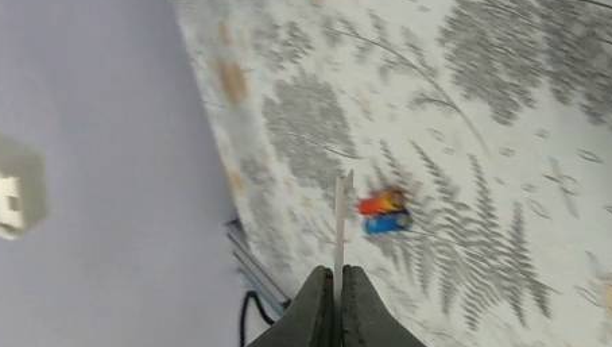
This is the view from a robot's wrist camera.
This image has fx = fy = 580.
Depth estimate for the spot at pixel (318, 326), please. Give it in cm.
9.9

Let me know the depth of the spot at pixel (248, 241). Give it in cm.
69.6

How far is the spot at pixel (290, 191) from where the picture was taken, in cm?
47.2

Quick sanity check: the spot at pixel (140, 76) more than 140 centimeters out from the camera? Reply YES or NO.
NO.

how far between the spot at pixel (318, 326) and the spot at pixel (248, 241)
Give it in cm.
60.4

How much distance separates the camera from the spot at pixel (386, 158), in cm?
30.2

